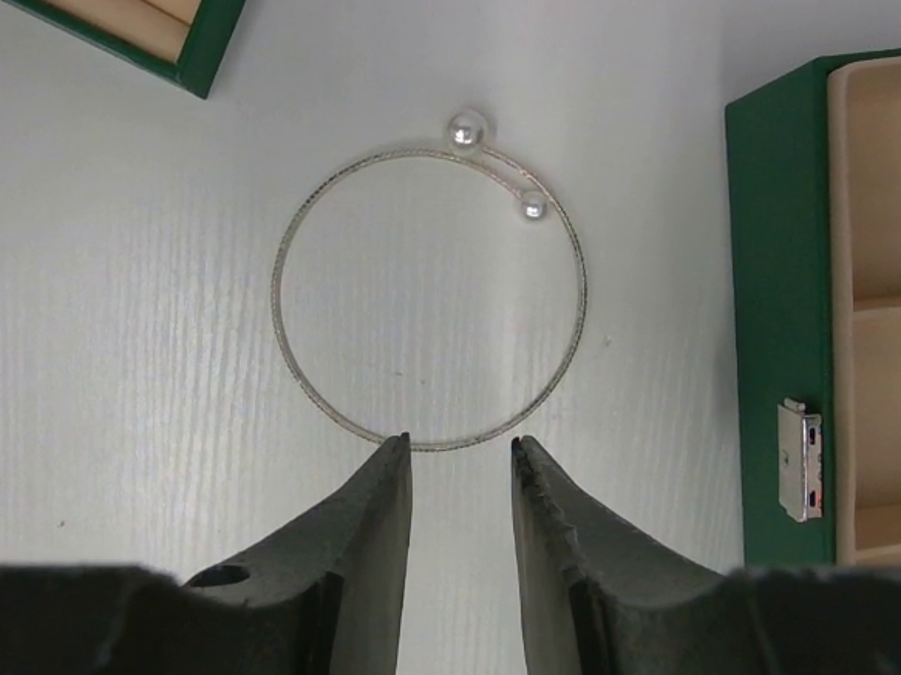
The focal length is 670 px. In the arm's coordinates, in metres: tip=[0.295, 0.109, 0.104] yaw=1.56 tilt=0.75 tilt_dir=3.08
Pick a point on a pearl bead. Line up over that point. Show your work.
Pearl bead: pixel (467, 127)
Where the gripper would land: (450, 383)
Gap right in the picture ≈ 0.005 m
Gap up in the picture ≈ 0.088 m
Picture right, in the arm's axes = (cos(yaw), sin(yaw)) = (cos(1.56), sin(1.56)) = (0.011, 1.000)
Picture up, in the arm's axes = (-sin(yaw), cos(yaw)) = (-1.000, 0.011)
Move = gap right × picture right + gap up × picture up = 0.005 × (0.011, 1.000) + 0.088 × (-1.000, 0.011) = (-0.088, 0.006) m
Target = tip + move = (0.295, 0.109) + (-0.088, 0.006) = (0.207, 0.115) m
Length of the move = √((-0.088)² + 0.006²) = 0.088 m
Lined up already (within 0.02 m)? 0.088 ≥ 0.02, so no
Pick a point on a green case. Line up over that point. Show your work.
Green case: pixel (189, 73)
Where the gripper would land: (450, 383)
Gap right in the picture ≈ -0.082 m
Gap up in the picture ≈ 0.102 m
Picture right, in the arm's axes = (cos(yaw), sin(yaw)) = (cos(1.56), sin(1.56)) = (0.011, 1.000)
Picture up, in the arm's axes = (-sin(yaw), cos(yaw)) = (-1.000, 0.011)
Move = gap right × picture right + gap up × picture up = -0.082 × (0.011, 1.000) + 0.102 × (-1.000, 0.011) = (-0.103, -0.081) m
Target = tip + move = (0.295, 0.109) + (-0.103, -0.081) = (0.192, 0.028) m
Length of the move = √((-0.103)² + (-0.081)²) = 0.131 m
Lined up already (within 0.02 m)? 0.131 ≥ 0.02, so no
